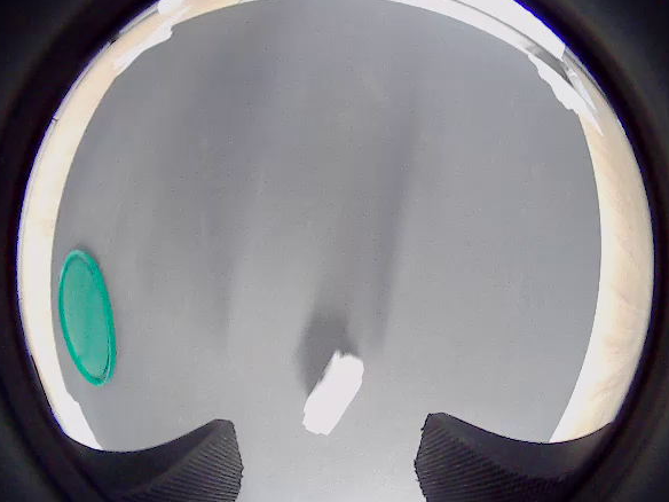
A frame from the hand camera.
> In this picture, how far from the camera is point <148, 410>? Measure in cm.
Around 11.9 centimetres.
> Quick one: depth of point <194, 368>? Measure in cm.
Around 12.1 centimetres.
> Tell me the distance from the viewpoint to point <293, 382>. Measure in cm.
Around 11.9 centimetres.
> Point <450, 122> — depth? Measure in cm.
Around 12.5 centimetres.
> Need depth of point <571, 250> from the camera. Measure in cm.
Around 11.9 centimetres.
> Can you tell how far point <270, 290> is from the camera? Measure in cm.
Around 12.2 centimetres.
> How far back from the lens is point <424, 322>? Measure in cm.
Around 11.9 centimetres.
